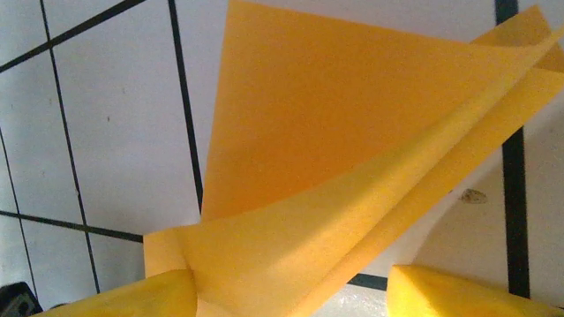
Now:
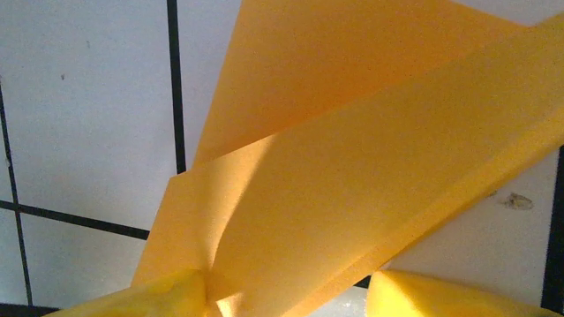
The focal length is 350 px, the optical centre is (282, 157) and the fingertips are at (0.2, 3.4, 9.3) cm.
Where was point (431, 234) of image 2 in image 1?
[407, 229]
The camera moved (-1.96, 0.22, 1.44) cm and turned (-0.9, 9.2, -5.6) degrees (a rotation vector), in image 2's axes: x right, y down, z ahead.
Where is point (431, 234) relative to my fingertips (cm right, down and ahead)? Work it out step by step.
Same point in image 1: (407, 229)
Lens distortion: small
Without the rotation = (407, 229) rotated by (0.9, -9.2, 5.6) degrees = (339, 229)
Shift in x = 339 - 431 = -92 px
Pixels from centre = 339 - 282 = 57 px
Depth = (focal length * move right - pixels from centre * move ahead) / shift = (350 * (-1.96) - 57 * 1.44) / (-92) = (-686 - 82.08) / (-92) = -768.08 / (-92) = 8.3 cm
Right of the camera = (x - centre x) * depth / focal length = (431 - 282) * 8.3 / 350 = 3.5 cm
Down from the camera = (y - centre y) * depth / focal length = (234 - 157) * 8.3 / 350 = 1.8 cm
From the fingertips = (right, down, depth) - fingertips = (3.5, 1.8, 8.3) - (0.2, 3.4, 9.3) = (3.3, -1.6, -1.0) cm
Between the fingers? maybe
